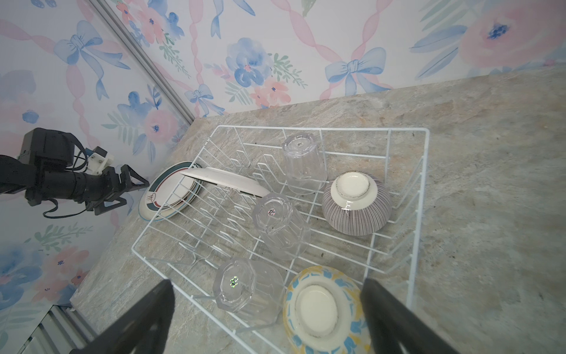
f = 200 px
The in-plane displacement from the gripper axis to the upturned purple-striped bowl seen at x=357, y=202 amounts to 6 inches to the right and 3 inches down.
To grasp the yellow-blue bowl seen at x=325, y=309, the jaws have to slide right.
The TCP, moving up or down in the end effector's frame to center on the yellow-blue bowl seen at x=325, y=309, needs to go 6 inches down.
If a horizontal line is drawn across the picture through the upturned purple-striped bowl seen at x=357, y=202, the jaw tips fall below it.
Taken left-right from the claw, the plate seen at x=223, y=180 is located 3 inches to the left.
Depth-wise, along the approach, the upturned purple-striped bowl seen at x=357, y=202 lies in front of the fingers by 8 inches.
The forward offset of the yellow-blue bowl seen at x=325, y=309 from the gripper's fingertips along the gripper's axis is 3 inches.
